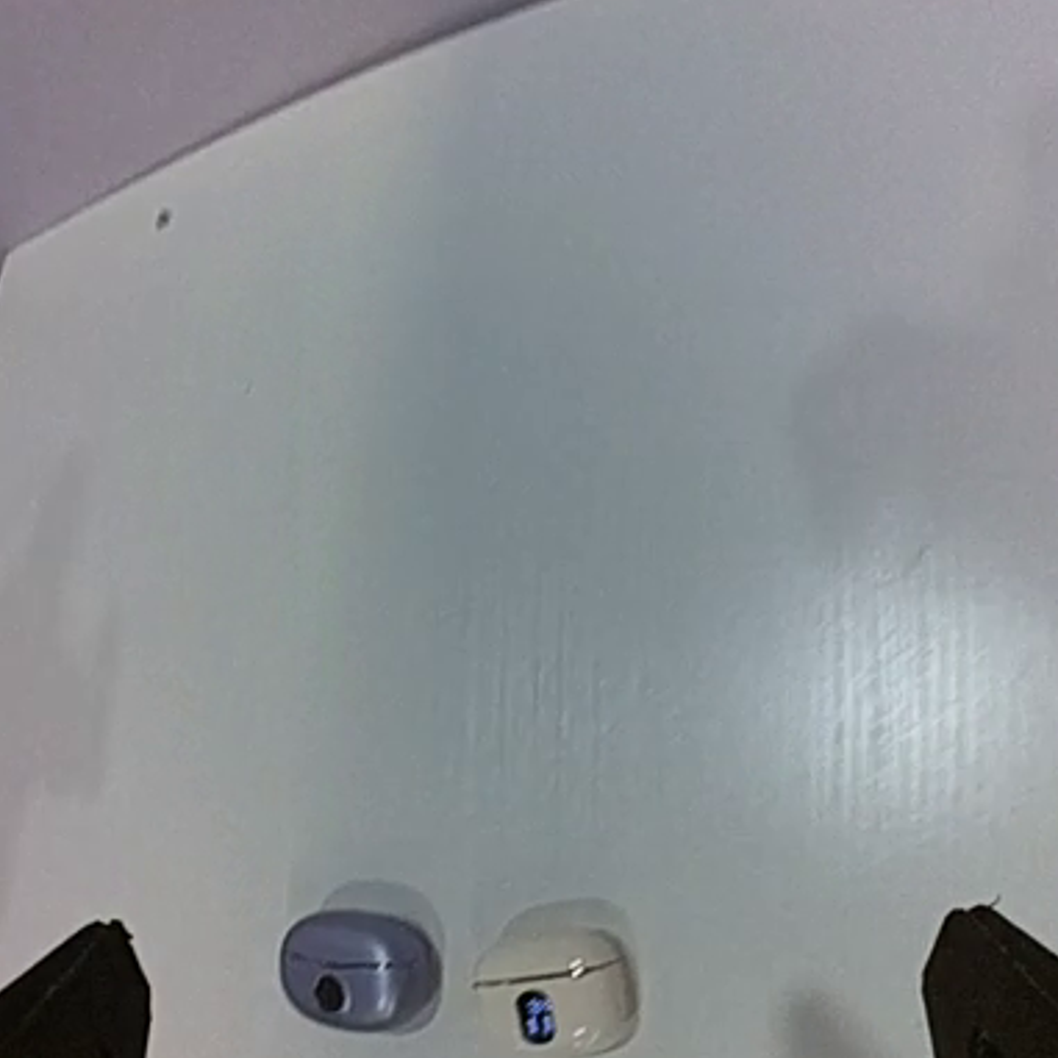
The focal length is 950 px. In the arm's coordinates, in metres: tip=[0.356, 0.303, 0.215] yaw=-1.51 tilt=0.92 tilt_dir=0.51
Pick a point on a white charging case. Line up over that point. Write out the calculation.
White charging case: pixel (556, 987)
Where the gripper would land: (876, 871)
Offset right in the image ~ -0.105 m
Offset up in the image ~ -0.035 m
Image right, in the arm's axes = (cos(yaw), sin(yaw)) = (cos(-1.51), sin(-1.51)) = (0.061, -0.998)
Image up, in the arm's axes = (-sin(yaw), cos(yaw)) = (0.998, 0.061)
Move = offset right * image right + offset up * image up = -0.105 * (0.061, -0.998) + (-0.035) * (0.998, 0.061) = (-0.041, 0.103) m
Goal = tip + move = (0.356, 0.303) + (-0.041, 0.103) = (0.315, 0.406) m
Length of the move = sqrt((-0.041)**2 + 0.103**2) = 0.111 m
Already lined up (within 0.02 m)? 0.111 >= 0.02, so no
